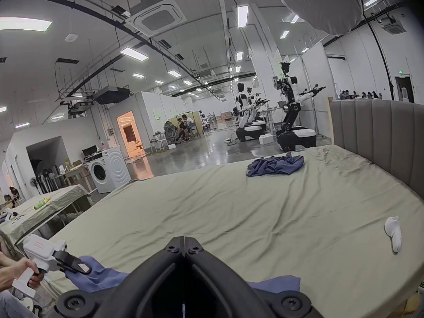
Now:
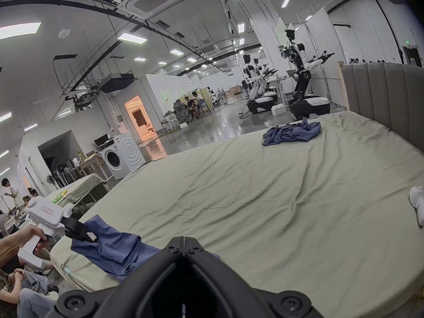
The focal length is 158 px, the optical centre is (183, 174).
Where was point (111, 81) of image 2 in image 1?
[107, 93]
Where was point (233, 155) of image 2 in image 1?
[217, 183]
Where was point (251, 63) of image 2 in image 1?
[244, 92]
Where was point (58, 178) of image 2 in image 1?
[41, 183]
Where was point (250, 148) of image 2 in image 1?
[235, 178]
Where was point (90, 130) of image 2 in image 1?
[80, 139]
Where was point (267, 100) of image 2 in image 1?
[256, 129]
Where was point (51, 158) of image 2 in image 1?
[37, 160]
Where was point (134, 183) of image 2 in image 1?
[119, 201]
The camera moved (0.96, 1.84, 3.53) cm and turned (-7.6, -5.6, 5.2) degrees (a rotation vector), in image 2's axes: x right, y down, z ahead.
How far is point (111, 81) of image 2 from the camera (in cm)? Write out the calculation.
Same point in image 1: (107, 93)
Lens distortion: too large to triangulate
Estimated depth: about 568.7 cm
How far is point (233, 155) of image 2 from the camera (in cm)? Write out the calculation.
Same point in image 1: (217, 183)
Lens distortion: small
Without the rotation = (217, 183) rotated by (7.6, 5.6, -5.2) degrees = (233, 158)
Parallax in y = 158 - 155 = 3 px, too small to triangulate
Estimated depth: about 82.9 cm
